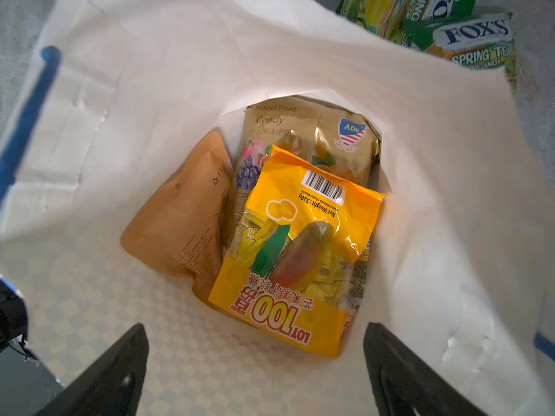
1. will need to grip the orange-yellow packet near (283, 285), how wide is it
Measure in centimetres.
12.7 centimetres.
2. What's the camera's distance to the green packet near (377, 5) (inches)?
11.6 inches.
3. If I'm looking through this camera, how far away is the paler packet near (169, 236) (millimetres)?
282 millimetres.
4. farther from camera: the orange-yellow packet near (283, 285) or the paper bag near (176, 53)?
The orange-yellow packet.
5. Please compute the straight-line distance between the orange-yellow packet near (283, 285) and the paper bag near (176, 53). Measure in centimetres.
21.1 centimetres.
